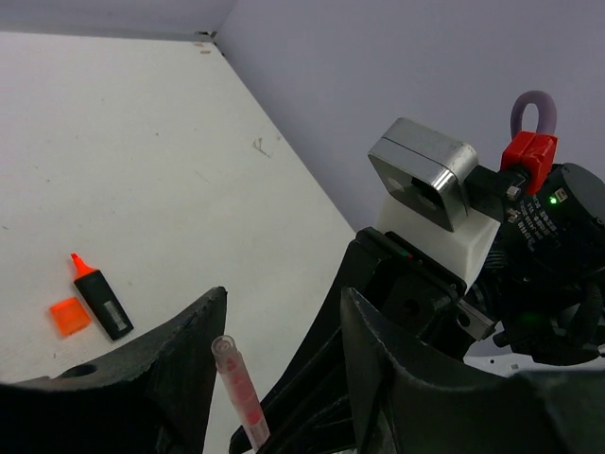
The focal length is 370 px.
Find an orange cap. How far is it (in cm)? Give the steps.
Position in the image: (70, 317)
Edges: (62, 300), (77, 330)
Size in the image = √((77 - 62)² + (330 - 300)²) = 34 px
Actual size ≈ 3.2 cm
Distance from the camera = focal length × actual size / size in the image = 370 × 3.2 / 34 = 34.8 cm
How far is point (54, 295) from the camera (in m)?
0.36
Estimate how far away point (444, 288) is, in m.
0.16
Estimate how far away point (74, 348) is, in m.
0.35
